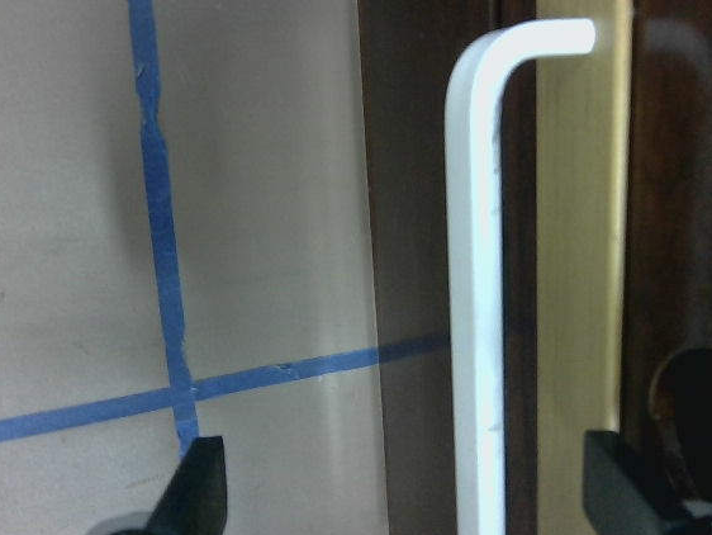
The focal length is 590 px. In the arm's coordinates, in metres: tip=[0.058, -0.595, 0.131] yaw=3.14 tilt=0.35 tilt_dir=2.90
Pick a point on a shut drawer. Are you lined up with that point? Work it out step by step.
Shut drawer: at (692, 119)
Where the gripper would land: (285, 305)
Offset right in the picture ≈ 0.042 m
Offset up in the picture ≈ 0.087 m
Picture right, in the arm's axes = (cos(yaw), sin(yaw)) = (cos(3.14), sin(3.14)) = (-1.000, 0.002)
Picture up, in the arm's axes = (-sin(yaw), cos(yaw)) = (-0.002, -1.000)
Move = offset right * picture right + offset up * picture up = 0.042 * (-1.000, 0.002) + 0.087 * (-0.002, -1.000) = (-0.042, -0.087) m
Target = tip + move = (0.058, -0.595) + (-0.042, -0.087) = (0.016, -0.682) m
Length of the move = sqrt((-0.042)^2 + (-0.087)^2) = 0.097 m
Lined up (within 0.02 m)? 0.097 >= 0.02, so no
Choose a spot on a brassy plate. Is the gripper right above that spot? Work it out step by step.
Brassy plate: at (584, 246)
Where the gripper would land: (285, 305)
Offset right in the picture ≈ 0.038 m
Offset up in the picture ≈ 0.057 m
Picture right, in the arm's axes = (cos(yaw), sin(yaw)) = (cos(3.14), sin(3.14)) = (-1.000, 0.002)
Picture up, in the arm's axes = (-sin(yaw), cos(yaw)) = (-0.002, -1.000)
Move = offset right * picture right + offset up * picture up = 0.038 * (-1.000, 0.002) + 0.057 * (-0.002, -1.000) = (-0.038, -0.057) m
Target = tip + move = (0.058, -0.595) + (-0.038, -0.057) = (0.020, -0.652) m
Length of the move = sqrt((-0.038)^2 + (-0.057)^2) = 0.069 m
Lined up (within 0.02 m)? 0.069 >= 0.02, so no
